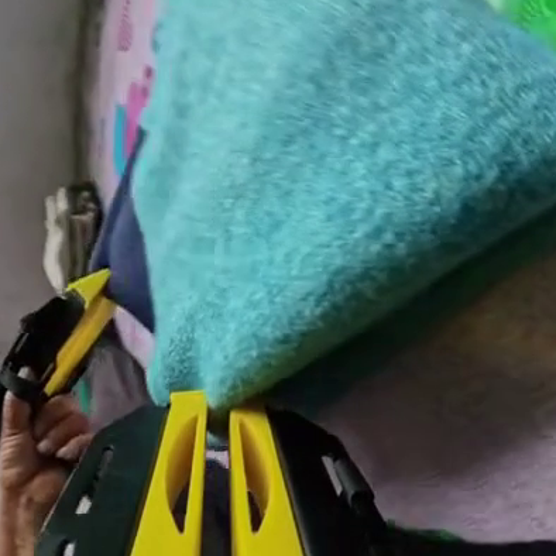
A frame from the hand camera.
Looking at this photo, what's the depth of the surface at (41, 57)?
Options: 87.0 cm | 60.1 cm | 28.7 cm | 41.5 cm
87.0 cm
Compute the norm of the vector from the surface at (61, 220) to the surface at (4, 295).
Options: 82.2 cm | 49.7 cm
82.2 cm
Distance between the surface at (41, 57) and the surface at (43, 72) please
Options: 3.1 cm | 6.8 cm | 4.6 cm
4.6 cm
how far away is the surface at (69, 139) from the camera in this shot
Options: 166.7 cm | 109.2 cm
109.2 cm
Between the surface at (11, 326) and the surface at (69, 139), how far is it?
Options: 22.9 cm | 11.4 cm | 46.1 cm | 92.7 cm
92.7 cm
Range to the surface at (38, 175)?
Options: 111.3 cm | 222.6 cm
111.3 cm
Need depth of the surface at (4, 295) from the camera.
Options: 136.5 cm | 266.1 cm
136.5 cm
